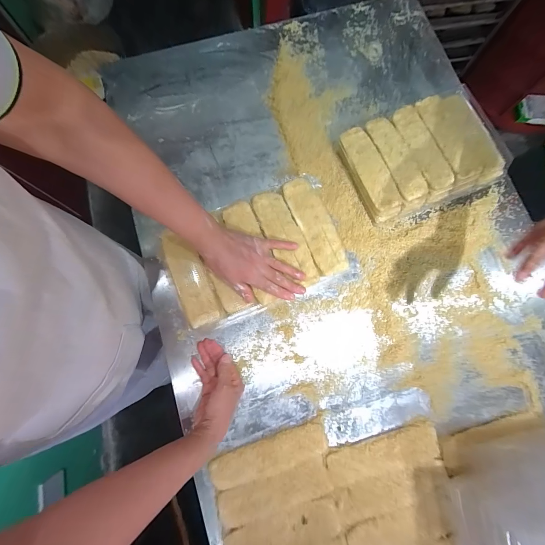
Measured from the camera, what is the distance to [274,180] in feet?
1.99

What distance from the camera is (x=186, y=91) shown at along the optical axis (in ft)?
2.13

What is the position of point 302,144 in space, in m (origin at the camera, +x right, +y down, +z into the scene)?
(0.066, -0.281, 0.614)

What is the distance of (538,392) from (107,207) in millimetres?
1131

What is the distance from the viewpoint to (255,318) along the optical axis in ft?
1.80

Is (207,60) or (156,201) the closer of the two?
(156,201)

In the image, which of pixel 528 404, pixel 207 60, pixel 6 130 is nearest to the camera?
pixel 6 130

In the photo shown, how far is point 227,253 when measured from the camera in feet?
1.49

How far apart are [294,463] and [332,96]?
76.7cm

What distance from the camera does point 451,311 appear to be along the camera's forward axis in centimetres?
55.5

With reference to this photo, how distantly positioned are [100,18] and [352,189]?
151.8 cm

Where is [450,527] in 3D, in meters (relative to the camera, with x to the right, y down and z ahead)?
(0.305, 0.437, 0.481)

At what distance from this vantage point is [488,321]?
0.55 meters

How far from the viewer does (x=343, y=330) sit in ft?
1.80

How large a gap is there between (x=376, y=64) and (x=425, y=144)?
0.874 ft

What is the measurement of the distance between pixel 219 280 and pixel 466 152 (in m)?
0.55

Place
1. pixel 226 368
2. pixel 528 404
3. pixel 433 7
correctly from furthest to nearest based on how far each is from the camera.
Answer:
pixel 433 7 > pixel 528 404 > pixel 226 368

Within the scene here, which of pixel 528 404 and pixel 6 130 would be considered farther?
pixel 528 404

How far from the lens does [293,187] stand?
52.3cm

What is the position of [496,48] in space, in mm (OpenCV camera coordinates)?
(1034, -1034, 1298)

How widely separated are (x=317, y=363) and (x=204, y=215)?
1.115 feet

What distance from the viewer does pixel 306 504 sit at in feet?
1.58
